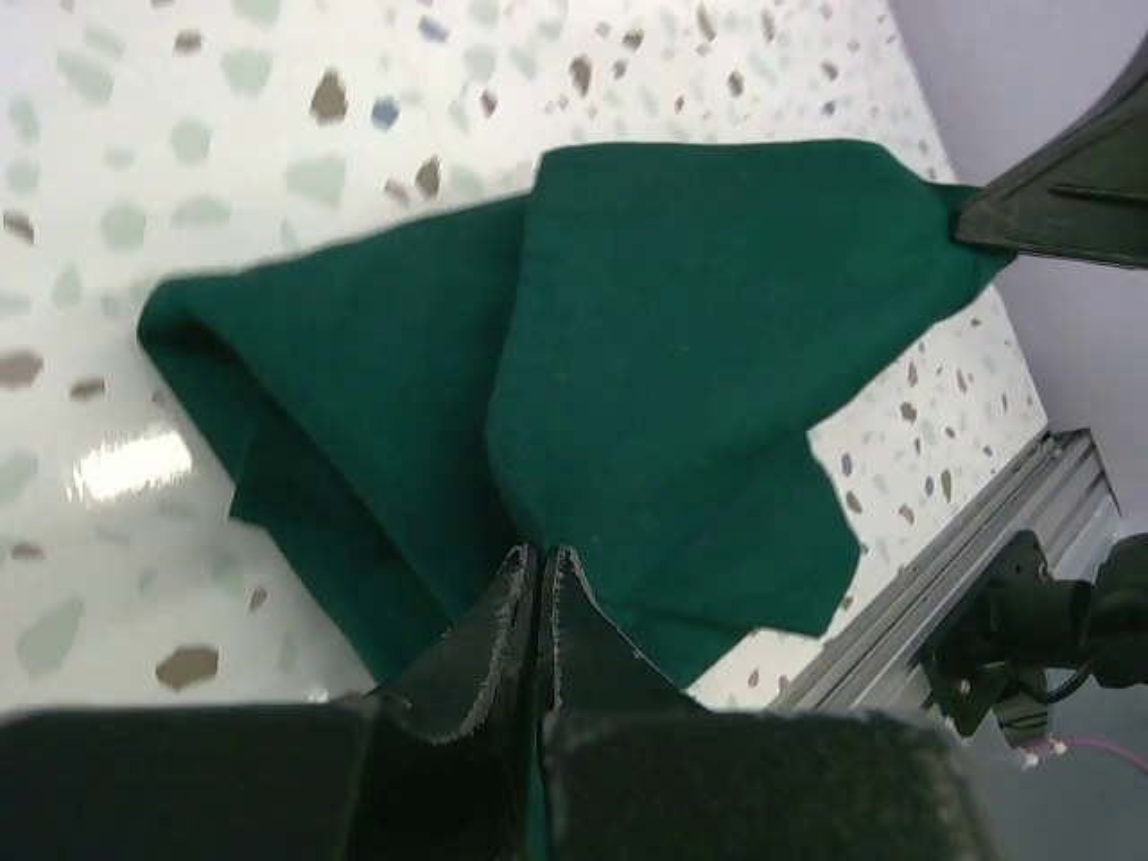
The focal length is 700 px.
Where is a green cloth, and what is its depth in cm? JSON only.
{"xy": [596, 363], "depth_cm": 18.6}
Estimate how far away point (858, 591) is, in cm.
45.4
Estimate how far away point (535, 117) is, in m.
0.374
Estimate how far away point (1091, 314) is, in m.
0.663
